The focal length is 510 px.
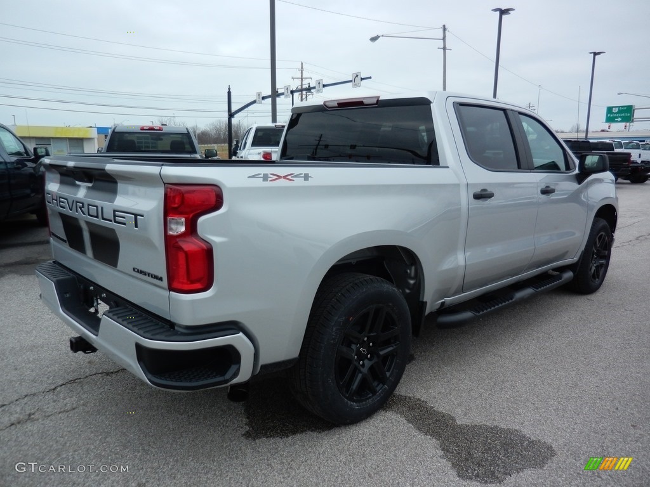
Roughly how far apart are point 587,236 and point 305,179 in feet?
12.3

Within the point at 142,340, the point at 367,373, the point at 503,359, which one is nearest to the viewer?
the point at 142,340

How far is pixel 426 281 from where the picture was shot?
3.21 m

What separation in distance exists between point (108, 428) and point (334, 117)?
8.67 ft

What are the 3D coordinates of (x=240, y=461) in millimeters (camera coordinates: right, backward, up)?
(-417, -2523, -1082)

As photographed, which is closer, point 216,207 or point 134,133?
point 216,207

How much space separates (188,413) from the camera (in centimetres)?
296

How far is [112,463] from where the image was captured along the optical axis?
2.50m

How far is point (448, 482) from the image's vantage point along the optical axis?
239 cm

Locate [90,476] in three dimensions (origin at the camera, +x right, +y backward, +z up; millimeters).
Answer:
(-1104, -2395, -1098)

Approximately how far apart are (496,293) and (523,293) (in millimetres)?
231

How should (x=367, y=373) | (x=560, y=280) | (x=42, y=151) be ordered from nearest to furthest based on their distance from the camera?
(x=367, y=373), (x=560, y=280), (x=42, y=151)

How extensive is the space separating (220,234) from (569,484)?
198 centimetres

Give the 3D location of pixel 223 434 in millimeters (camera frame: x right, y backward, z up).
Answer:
(-548, -2752, -1036)

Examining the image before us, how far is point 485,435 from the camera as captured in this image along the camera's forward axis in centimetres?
277

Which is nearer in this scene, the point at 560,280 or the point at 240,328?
the point at 240,328

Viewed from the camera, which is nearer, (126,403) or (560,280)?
(126,403)

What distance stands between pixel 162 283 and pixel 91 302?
3.07 feet

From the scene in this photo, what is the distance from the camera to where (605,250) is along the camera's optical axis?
18.1 feet

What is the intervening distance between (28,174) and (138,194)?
6.79 meters

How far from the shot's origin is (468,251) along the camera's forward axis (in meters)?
3.48

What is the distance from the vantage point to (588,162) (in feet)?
15.2

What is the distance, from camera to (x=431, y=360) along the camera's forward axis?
3.76 metres
